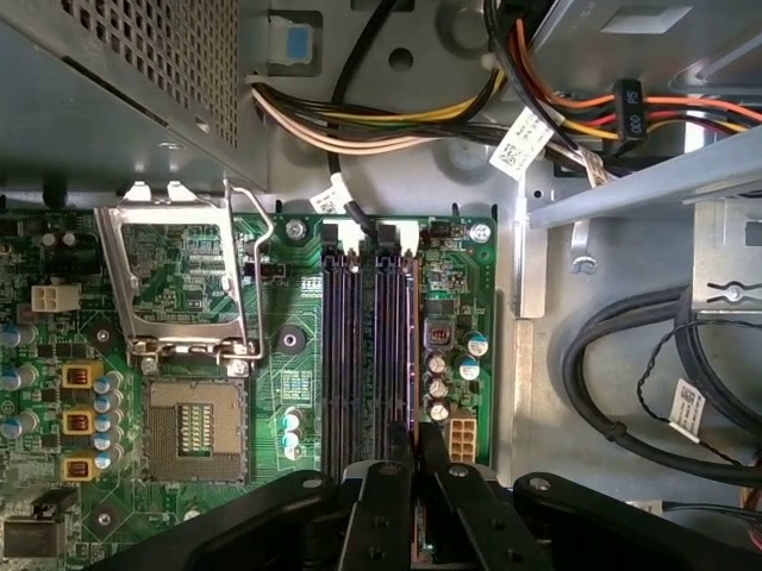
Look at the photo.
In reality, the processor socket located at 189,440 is 40 mm wide.
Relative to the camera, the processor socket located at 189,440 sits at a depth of 187 mm.
